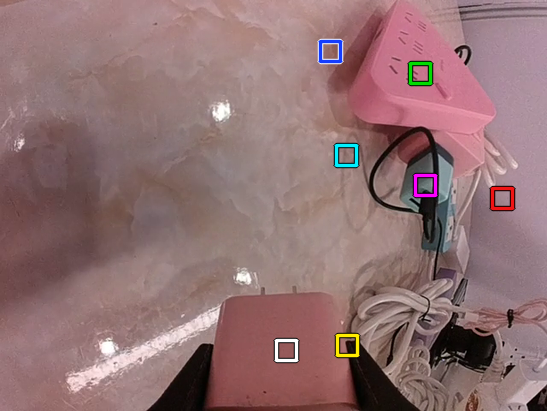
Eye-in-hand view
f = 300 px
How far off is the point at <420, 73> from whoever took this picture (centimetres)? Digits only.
17.6

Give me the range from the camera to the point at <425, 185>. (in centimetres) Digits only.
20.9

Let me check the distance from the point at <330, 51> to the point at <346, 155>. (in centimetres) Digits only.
7.6

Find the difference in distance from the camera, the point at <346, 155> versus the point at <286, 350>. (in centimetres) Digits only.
13.8

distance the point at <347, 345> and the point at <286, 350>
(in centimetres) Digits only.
2.5

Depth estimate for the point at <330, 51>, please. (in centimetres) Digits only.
19.0

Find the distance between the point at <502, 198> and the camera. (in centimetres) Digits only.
62.2

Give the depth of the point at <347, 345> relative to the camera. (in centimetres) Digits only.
8.9

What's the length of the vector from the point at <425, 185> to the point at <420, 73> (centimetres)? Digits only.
8.3

